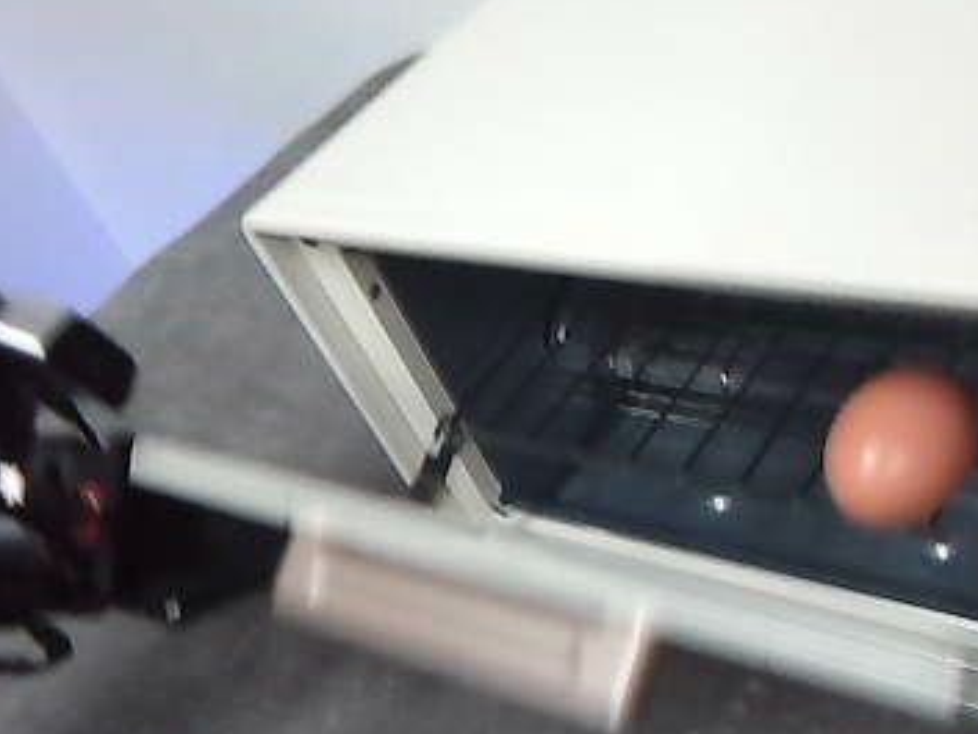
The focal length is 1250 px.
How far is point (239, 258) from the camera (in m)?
0.861
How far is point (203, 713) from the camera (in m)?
0.561
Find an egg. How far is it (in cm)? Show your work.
Location: (904, 441)
Opposite edges: (840, 506), (959, 386)
Apparent span = sqrt((959 - 840)^2 + (506 - 386)^2) = 169 px
Real span ≈ 5.0 cm
Distance = focal length * real span / apparent span = 1250 * 5.0 / 169 = 37.0 cm
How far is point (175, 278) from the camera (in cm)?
86.8
